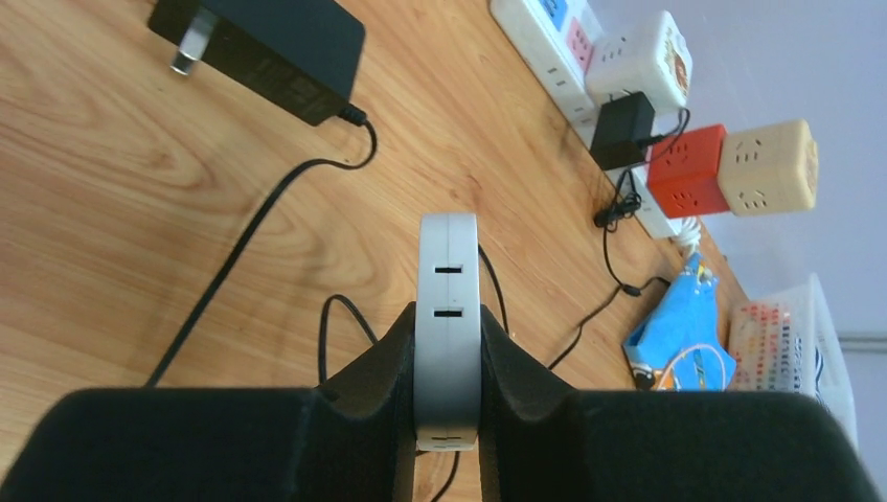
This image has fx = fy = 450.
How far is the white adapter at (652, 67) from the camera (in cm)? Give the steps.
Real size ≈ 7.8 cm
Opposite edges: (589, 92), (689, 53)
Apparent size = √((689 − 589)² + (92 − 53)²) = 107 px
Depth = focal length × real size ÷ apparent size = 450 × 7.8 ÷ 107 = 32.8 cm
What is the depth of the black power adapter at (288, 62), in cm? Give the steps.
Real size ≈ 7.1 cm
Opposite edges: (173, 62), (358, 62)
Apparent size = 358 − 173 = 185 px
Depth = focal length × real size ÷ apparent size = 450 × 7.1 ÷ 185 = 17.3 cm
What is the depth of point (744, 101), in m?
0.471
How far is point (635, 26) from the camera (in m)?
0.335
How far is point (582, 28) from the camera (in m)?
0.354
